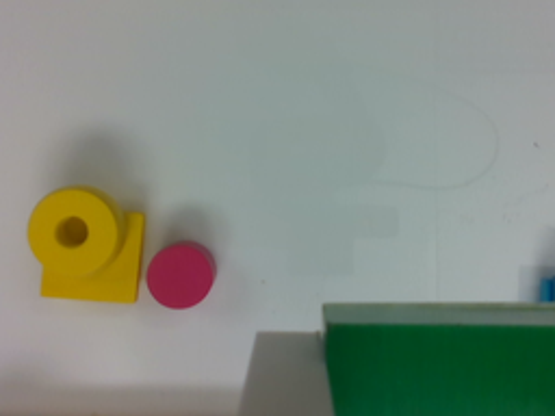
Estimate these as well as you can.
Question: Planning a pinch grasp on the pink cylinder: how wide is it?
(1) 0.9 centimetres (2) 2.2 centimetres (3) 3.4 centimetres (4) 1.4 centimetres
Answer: (3)

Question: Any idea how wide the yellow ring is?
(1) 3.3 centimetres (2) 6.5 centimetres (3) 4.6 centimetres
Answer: (3)

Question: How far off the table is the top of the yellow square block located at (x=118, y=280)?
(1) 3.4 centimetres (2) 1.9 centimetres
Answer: (2)

